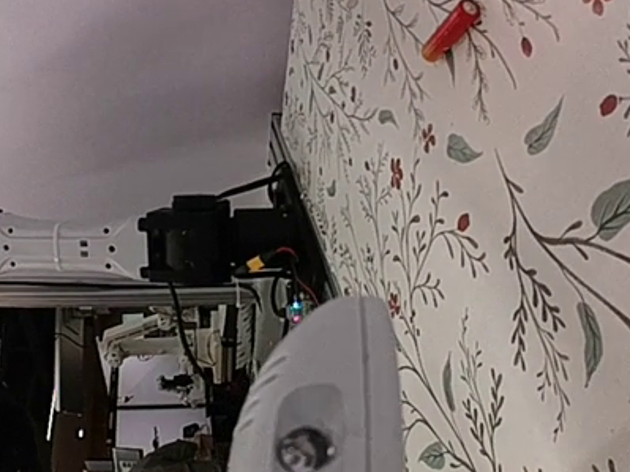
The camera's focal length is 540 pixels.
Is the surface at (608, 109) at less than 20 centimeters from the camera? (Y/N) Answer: Y
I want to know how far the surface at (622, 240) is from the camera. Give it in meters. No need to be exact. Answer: 0.14
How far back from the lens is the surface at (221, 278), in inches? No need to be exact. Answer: 20
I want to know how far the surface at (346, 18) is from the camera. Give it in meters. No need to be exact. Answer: 0.39
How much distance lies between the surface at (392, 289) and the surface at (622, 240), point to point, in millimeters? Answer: 188
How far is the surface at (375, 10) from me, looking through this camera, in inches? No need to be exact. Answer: 13
